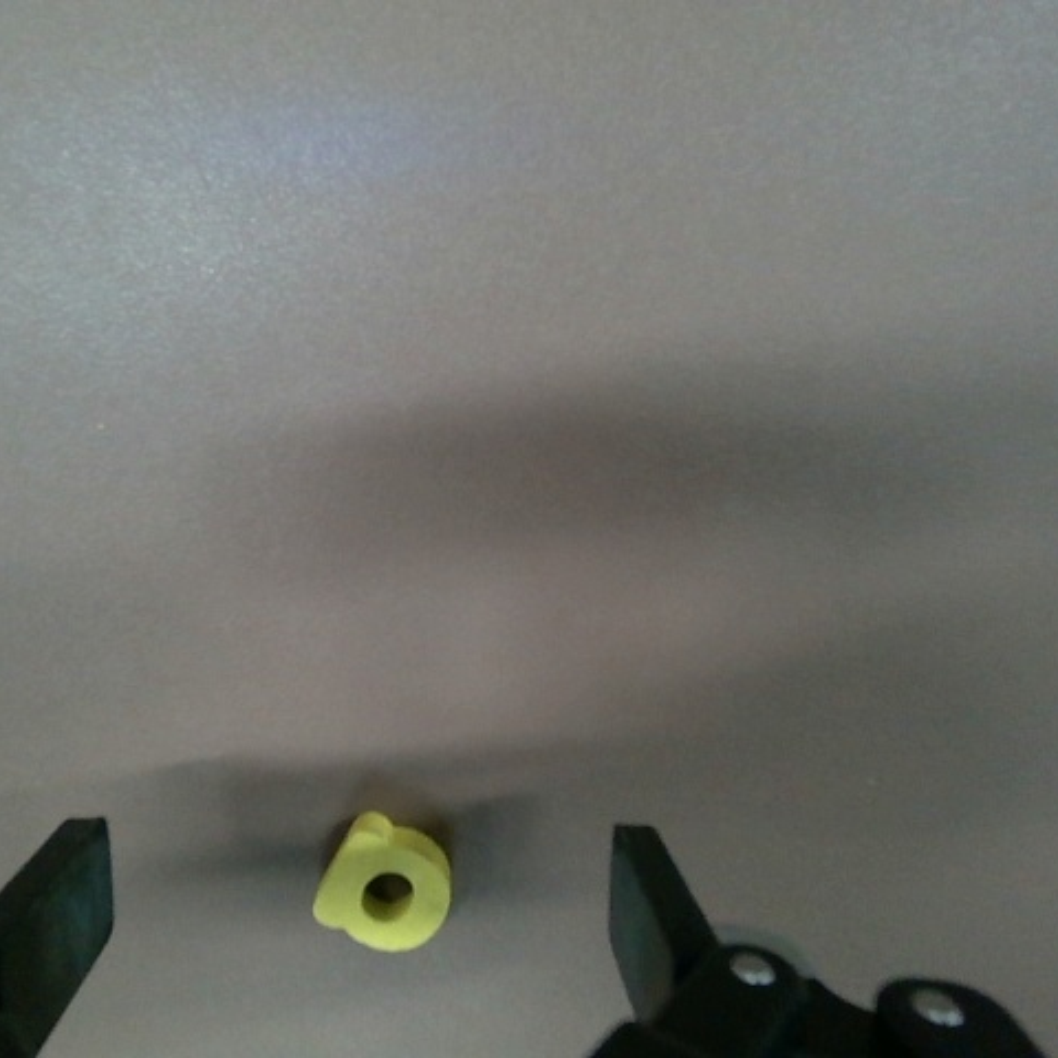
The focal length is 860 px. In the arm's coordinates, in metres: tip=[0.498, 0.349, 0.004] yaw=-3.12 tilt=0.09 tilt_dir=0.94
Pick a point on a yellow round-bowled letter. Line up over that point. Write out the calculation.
Yellow round-bowled letter: at (380, 889)
Going straight down, the gripper lands at: (371, 827)
Gap right in the image ~ 0.001 m
Gap up in the image ~ -0.018 m
Image right, in the arm's axes = (cos(yaw), sin(yaw)) = (cos(-3.12), sin(-3.12)) = (-1.000, -0.022)
Image up, in the arm's axes = (-sin(yaw), cos(yaw)) = (0.022, -1.000)
Move = gap right * image right + gap up * image up = 0.001 * (-1.000, -0.022) + (-0.018) * (0.022, -1.000) = (-0.001, 0.018) m
New position = tip + move = (0.498, 0.349) + (-0.001, 0.018) = (0.497, 0.367) m
Distance to move = sqrt((-0.001)**2 + 0.018**2) = 0.018 m
Lined up already (within 0.02 m)? 0.018 < 0.02, so yes
